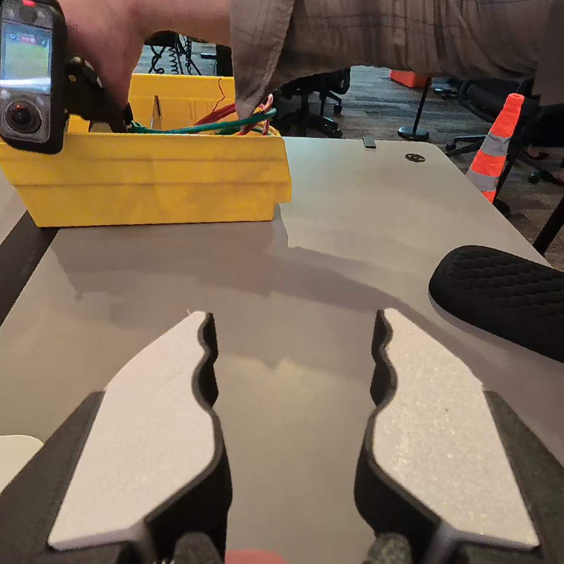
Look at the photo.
For this image, is the camera closer to the spot at (x=247, y=73) or not, when compared with the grey table @ (x=332, y=196)? Write 1 for yes and 0 for no.
=> 1
Which is the far one, the spot at (x=183, y=227) or the orange cone @ (x=498, y=149)?
=> The orange cone @ (x=498, y=149).
What's the range from the camera to the yellow bin @ (x=148, y=183)? Answer in centimetres. Roughly is fine. Say it as you would aloud.
=> Forty-two centimetres.
What's the depth of the spot at (x=356, y=389) in this frame? Answer in centimetres. Roughly is fine. Say it as you would aloud.
=> Twenty-nine centimetres.
I need to know which is nearer the camera, the spot at (x=338, y=508) or the spot at (x=191, y=528).
=> The spot at (x=191, y=528).
The spot at (x=359, y=497) is how far from the camera? Answer in centimetres. Roughly is fine. Say it as you would aloud.
=> Seven centimetres.
Quick one: depth of the spot at (x=415, y=81)? Answer in centimetres. Roughly is fine. Say it as you would aloud.
=> Four hundred twenty-two centimetres.
